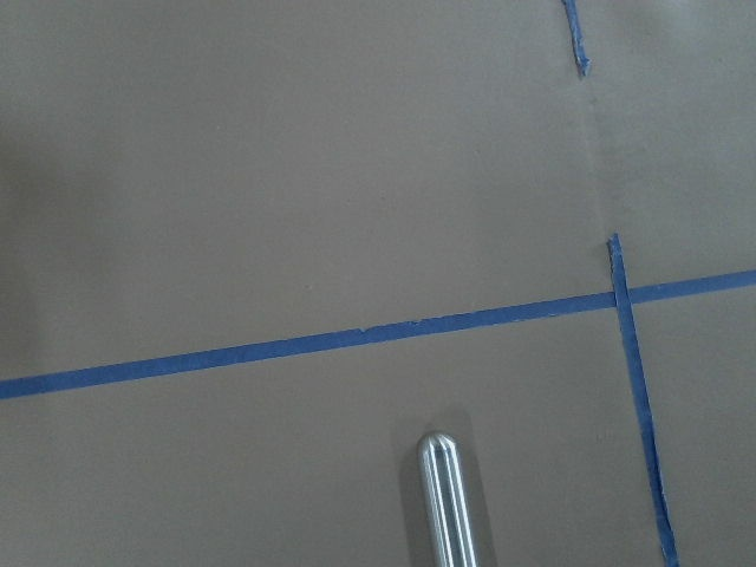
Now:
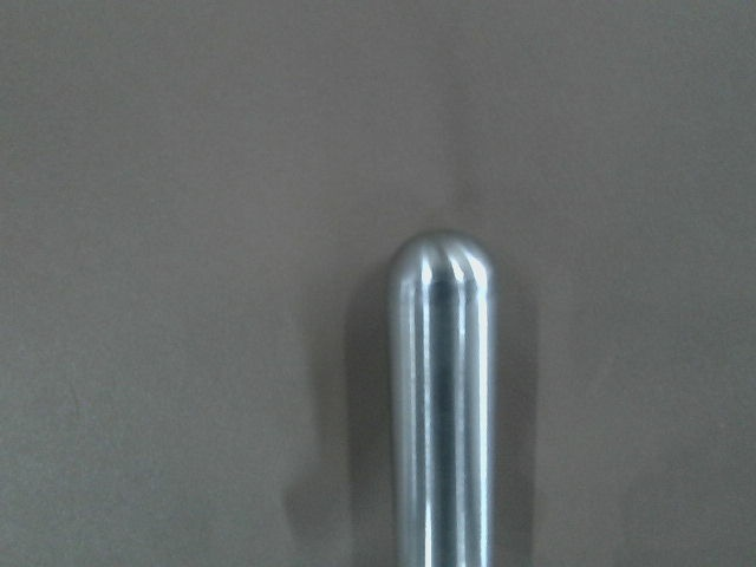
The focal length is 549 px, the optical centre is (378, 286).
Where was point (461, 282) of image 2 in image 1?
[445, 449]
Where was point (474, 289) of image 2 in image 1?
[450, 451]
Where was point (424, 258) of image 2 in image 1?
[430, 442]
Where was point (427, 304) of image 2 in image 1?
[434, 459]
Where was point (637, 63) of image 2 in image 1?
[492, 358]
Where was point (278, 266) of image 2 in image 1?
[368, 455]
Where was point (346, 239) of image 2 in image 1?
[395, 440]
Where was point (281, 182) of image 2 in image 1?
[367, 420]
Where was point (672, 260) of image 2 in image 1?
[525, 430]
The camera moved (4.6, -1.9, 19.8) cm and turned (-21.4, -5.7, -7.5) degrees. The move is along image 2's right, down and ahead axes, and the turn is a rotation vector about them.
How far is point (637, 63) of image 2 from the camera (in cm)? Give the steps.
Match in image 1: (492, 358)
Lens distortion: small
With the camera's turn undone = (492, 358) rotated by (21.4, 5.7, 7.5) degrees = (556, 168)
Disparity in y = 168 - 63 = 105 px
Pixels from centre = 168 - 286 = -118 px
Depth = (focal length · move down - pixels from centre · move ahead) / disparity = (549 · (-1.9) - (-118) · 19.8) / 105 = (-1043.1 - (-2336.4)) / 105 = 1293.3 / 105 = 12.3 cm
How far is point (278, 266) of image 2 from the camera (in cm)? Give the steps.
Match in image 1: (368, 455)
Lens distortion: small
With the camera's turn undone = (368, 455) rotated by (21.4, 5.7, 7.5) degrees = (415, 246)
Disparity in x = 415 - 278 = 137 px
Pixels from centre = 415 - 378 = 37 px
Depth = (focal length · move right - pixels from centre · move ahead) / disparity = (549 · 4.6 - 37 · 19.8) / 137 = (2525.4 - 732.6) / 137 = 1792.8 / 137 = 13.1 cm
